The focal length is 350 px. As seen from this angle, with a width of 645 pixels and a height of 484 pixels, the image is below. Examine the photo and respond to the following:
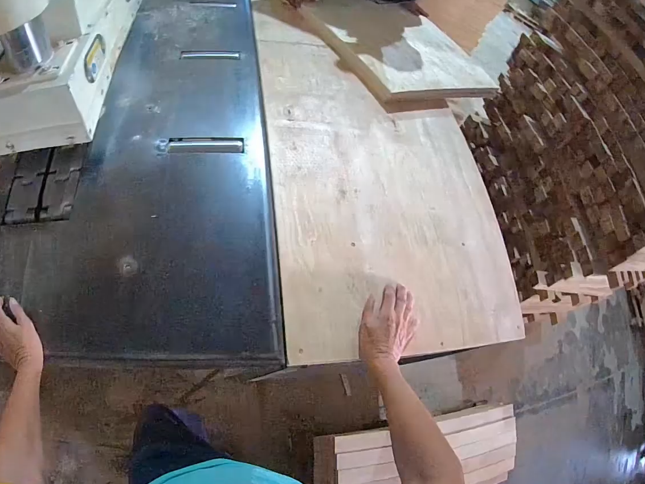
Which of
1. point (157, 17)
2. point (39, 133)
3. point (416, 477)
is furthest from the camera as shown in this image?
point (157, 17)

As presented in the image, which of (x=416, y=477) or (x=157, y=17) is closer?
(x=416, y=477)

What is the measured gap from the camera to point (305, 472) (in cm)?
115.4

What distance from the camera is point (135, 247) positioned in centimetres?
55.8

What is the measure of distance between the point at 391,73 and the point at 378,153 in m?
0.306

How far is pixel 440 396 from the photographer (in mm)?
1462

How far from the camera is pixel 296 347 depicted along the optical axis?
574 millimetres

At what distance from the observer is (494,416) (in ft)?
3.768

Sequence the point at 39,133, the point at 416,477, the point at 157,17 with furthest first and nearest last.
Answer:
the point at 157,17 → the point at 39,133 → the point at 416,477

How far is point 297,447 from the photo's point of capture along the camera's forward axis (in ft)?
3.822

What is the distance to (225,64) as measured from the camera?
0.823m

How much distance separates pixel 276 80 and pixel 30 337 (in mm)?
798

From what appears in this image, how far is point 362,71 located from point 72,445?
64.53 inches

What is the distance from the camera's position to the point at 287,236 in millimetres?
655

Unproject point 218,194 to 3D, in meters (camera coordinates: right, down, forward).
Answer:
(-0.197, -0.094, 0.649)

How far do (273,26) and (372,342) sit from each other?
37.66 inches

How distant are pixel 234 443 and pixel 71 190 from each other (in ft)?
3.392

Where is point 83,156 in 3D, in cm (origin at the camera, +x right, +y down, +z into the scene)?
(-49.2, -19.9, 60.3)

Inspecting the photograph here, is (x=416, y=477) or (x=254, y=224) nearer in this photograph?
(x=416, y=477)

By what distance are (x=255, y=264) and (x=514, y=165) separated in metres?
1.178

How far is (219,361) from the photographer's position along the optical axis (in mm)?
535

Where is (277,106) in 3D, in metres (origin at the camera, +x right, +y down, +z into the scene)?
(-0.097, -0.327, 0.793)
